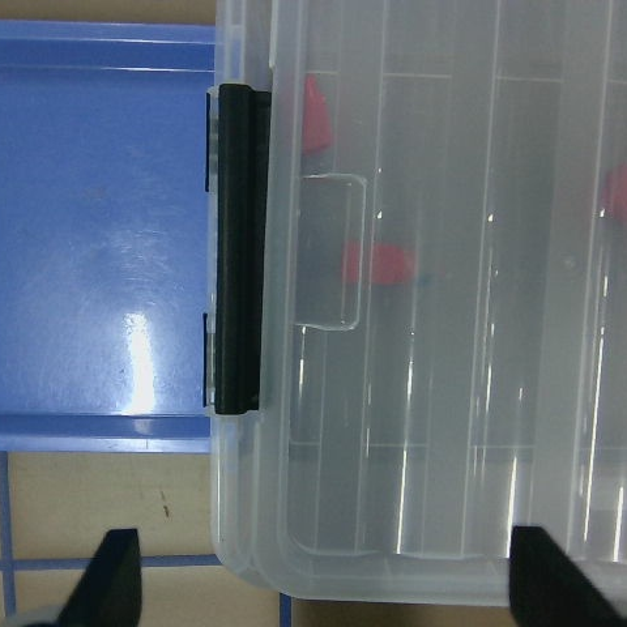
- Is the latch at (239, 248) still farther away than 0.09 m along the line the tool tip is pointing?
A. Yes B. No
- A
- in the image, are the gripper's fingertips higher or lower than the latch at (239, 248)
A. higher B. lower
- B
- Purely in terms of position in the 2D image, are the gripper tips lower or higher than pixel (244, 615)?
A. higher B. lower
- A
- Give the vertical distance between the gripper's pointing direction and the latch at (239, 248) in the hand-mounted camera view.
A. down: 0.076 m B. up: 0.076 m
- B
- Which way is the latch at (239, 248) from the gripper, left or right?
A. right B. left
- B
